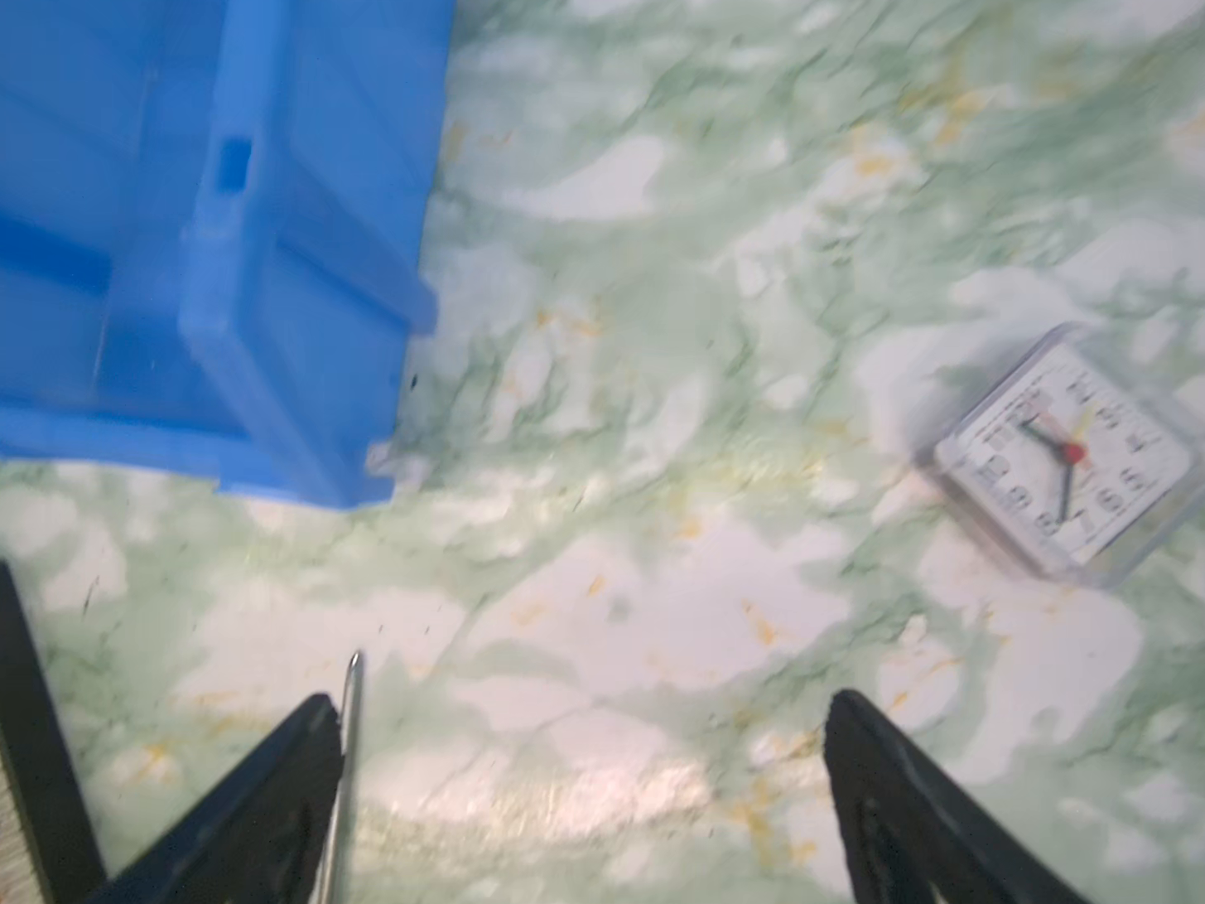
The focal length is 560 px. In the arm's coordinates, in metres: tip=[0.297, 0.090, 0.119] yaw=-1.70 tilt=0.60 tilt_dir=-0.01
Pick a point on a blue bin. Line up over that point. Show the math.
Blue bin: at (91, 137)
Where the gripper would land: (587, 594)
Gap right in the image ≈ -0.183 m
Gap up in the image ≈ 0.158 m
Image right, in the arm's axes = (cos(yaw), sin(yaw)) = (cos(-1.70), sin(-1.70)) = (-0.129, -0.992)
Image up, in the arm's axes = (-sin(yaw), cos(yaw)) = (0.992, -0.129)
Move = gap right × image right + gap up × image up = -0.183 × (-0.129, -0.992) + 0.158 × (0.992, -0.129) = (0.180, 0.161) m
Target = tip + move = (0.297, 0.090) + (0.180, 0.161) = (0.477, 0.251) m
Length of the move = √(0.180² + 0.161²) = 0.241 m
Lined up before the move (within 0.02 m)? 0.241 ≥ 0.02, so no
